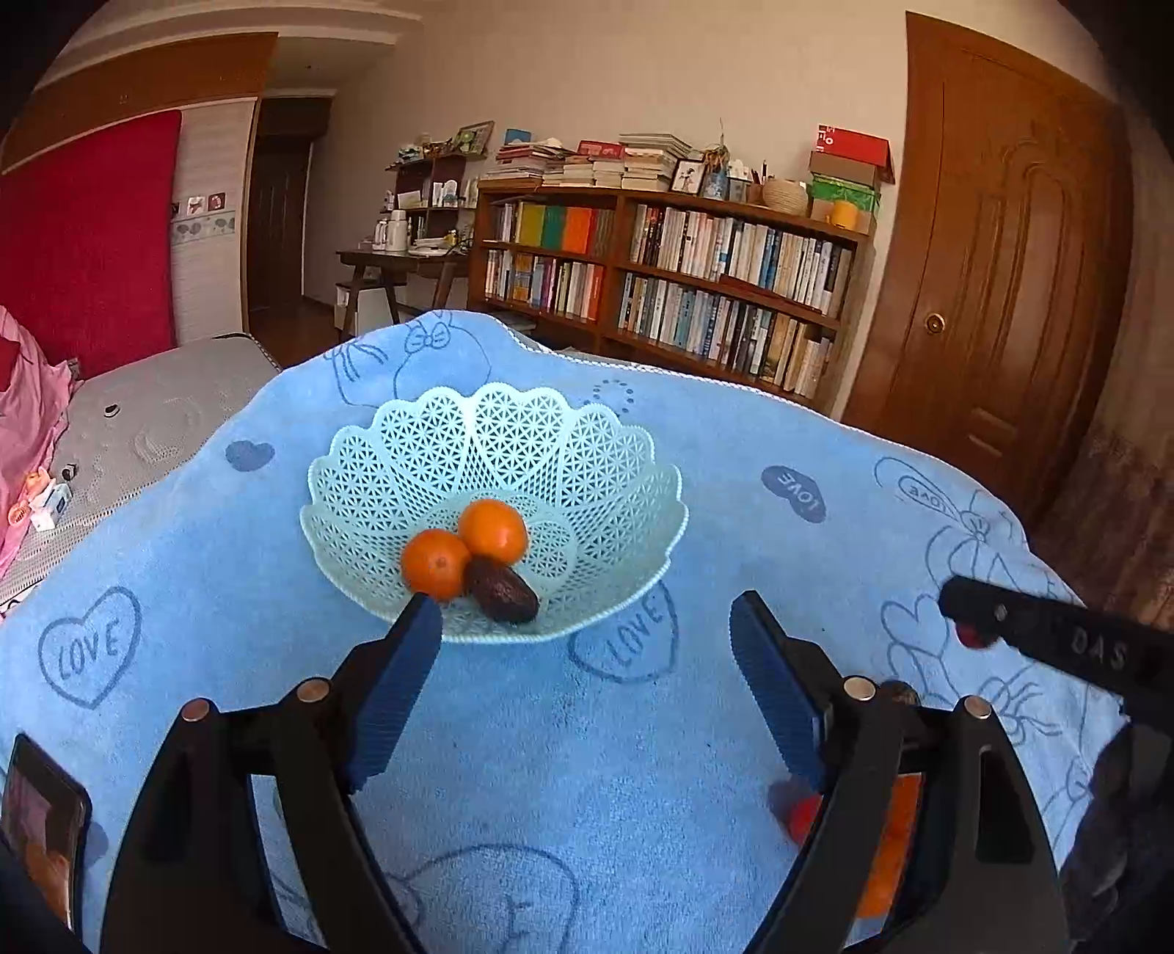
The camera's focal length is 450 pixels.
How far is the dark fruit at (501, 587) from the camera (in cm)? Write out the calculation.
Real size ≈ 2.5 cm
Edges: (481, 609), (516, 573)
Size in the image = √((516 − 481)² + (609 − 573)²) = 50 px
Depth = focal length × real size / size in the image = 450 × 2.5 / 50 = 22.5 cm
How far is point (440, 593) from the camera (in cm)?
21.9
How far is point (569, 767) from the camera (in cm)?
16.6
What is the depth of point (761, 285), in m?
1.193
